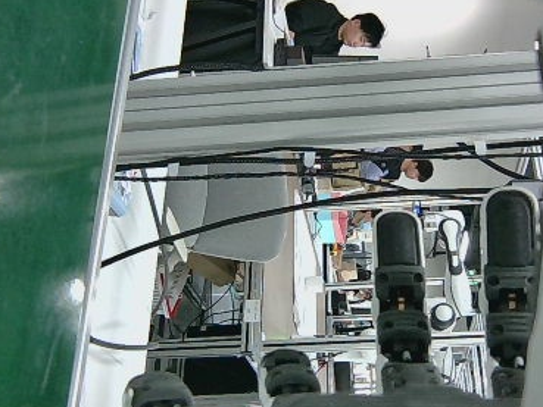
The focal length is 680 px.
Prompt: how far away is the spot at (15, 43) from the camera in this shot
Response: 26.6 cm.

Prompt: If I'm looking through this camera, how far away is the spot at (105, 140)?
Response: 35.5 cm.

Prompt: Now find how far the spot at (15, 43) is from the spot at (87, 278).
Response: 11.1 cm.

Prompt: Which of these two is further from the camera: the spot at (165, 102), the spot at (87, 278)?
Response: The spot at (165, 102).

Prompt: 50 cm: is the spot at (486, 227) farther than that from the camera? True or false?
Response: False.

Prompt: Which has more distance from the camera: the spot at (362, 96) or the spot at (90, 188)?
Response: The spot at (362, 96).

